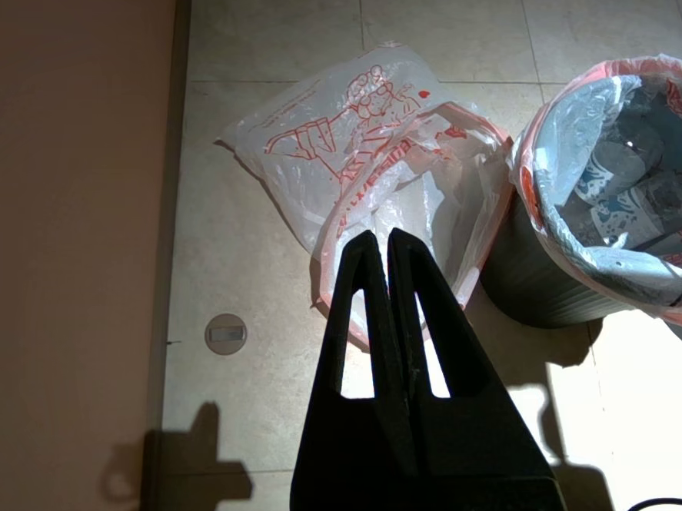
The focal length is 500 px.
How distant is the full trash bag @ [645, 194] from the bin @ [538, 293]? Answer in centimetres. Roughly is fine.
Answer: I get 17 centimetres.
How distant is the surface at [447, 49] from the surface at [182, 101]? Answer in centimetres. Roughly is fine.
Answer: I get 52 centimetres.
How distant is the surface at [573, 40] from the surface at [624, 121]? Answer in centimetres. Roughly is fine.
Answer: I get 57 centimetres.
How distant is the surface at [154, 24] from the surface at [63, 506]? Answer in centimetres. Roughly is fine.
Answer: I get 64 centimetres.
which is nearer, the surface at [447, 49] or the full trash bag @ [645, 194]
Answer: The full trash bag @ [645, 194], I think.
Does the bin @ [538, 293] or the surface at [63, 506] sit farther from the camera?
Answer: I think the bin @ [538, 293].
